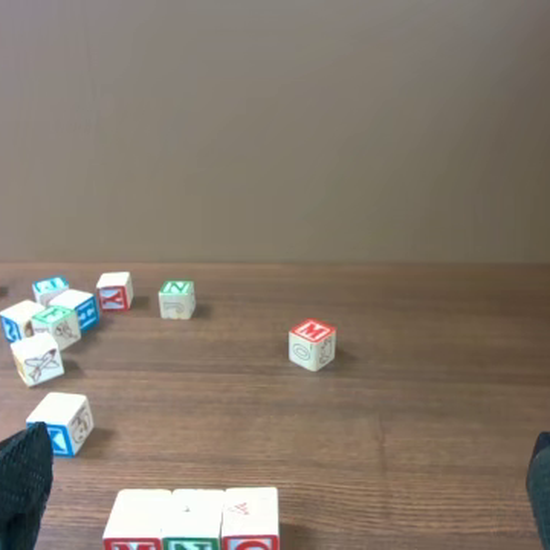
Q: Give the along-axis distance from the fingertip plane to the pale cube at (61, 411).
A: 7.7 in
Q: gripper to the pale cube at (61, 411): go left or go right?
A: left
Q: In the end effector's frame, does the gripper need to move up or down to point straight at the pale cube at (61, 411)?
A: down
